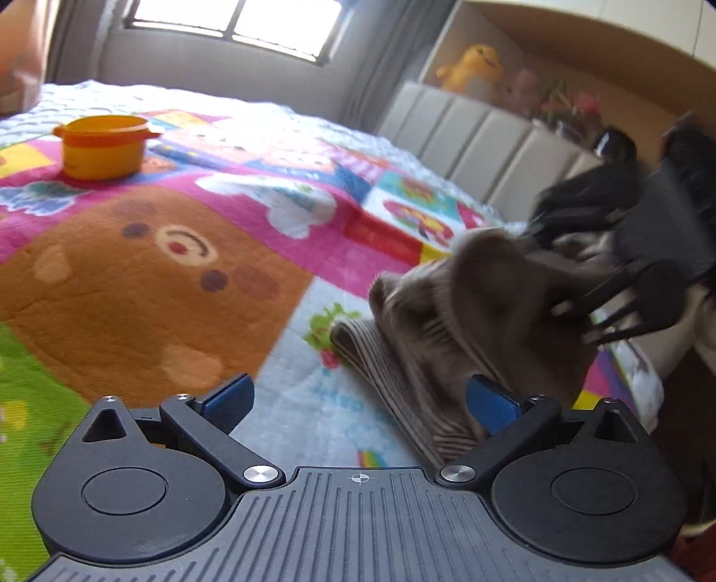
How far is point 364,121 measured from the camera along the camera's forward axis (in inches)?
80.67

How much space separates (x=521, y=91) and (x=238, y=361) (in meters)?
1.72

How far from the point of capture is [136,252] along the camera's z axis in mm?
189

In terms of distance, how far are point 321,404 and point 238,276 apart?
110mm

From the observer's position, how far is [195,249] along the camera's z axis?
22.1 centimetres

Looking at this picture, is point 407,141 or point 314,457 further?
point 407,141

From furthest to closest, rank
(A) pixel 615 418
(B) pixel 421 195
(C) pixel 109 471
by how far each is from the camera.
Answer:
(B) pixel 421 195 → (A) pixel 615 418 → (C) pixel 109 471

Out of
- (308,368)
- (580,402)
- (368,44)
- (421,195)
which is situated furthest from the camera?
(368,44)

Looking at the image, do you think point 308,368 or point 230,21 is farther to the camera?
point 230,21

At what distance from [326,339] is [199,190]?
19.3 cm

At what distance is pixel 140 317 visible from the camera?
163 millimetres

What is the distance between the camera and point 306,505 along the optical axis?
5.2cm

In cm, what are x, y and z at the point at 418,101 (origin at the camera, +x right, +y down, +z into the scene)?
(24.9, -82.3, 123.4)

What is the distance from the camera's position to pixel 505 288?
151 mm

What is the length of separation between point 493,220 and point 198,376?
0.81m

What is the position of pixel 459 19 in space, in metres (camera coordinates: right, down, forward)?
(0.474, -1.310, 1.133)

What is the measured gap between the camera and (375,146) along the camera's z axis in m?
1.10

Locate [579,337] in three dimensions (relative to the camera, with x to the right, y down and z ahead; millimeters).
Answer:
(121, 23, 155)

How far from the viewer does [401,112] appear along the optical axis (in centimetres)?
131.7

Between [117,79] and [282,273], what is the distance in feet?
6.77

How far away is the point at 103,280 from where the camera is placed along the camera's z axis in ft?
0.54

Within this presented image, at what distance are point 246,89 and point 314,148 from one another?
4.997 feet

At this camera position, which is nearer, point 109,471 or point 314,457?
point 109,471
